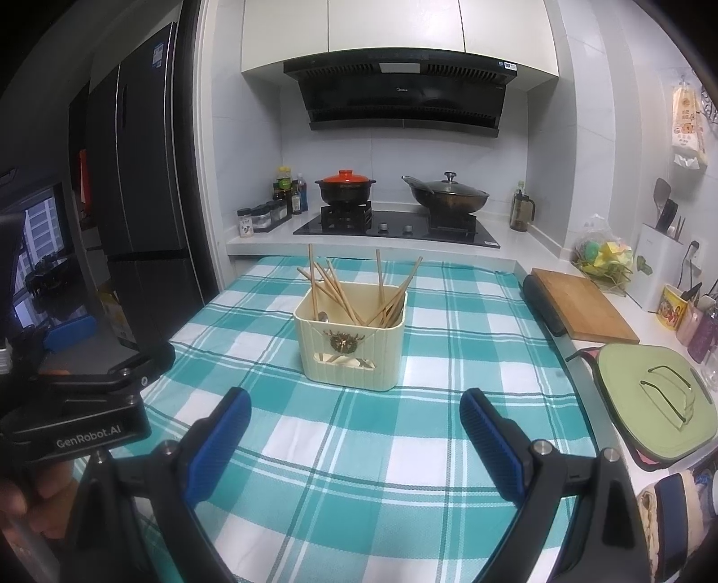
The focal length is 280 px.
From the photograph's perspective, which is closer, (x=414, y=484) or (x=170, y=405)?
(x=414, y=484)

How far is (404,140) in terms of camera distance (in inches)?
44.18

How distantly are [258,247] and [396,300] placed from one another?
66.4 centimetres

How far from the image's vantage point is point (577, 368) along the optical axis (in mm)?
370

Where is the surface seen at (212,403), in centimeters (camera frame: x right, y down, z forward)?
(-23.4, 15.4, 39.6)

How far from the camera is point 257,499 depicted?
26.4cm

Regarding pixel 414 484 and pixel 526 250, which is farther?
pixel 526 250

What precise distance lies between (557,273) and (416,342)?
0.493m

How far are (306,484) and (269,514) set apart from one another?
0.208 feet

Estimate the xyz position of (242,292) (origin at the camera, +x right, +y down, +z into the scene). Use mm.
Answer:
(-312, -51, 725)

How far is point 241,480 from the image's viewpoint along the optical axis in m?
0.286

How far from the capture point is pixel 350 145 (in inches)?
46.79

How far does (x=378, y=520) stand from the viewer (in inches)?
9.73

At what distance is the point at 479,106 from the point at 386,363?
1.141 meters

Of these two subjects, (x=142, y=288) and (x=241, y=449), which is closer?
(x=241, y=449)

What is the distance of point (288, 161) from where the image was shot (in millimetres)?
1282

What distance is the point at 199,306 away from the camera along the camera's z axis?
1062mm
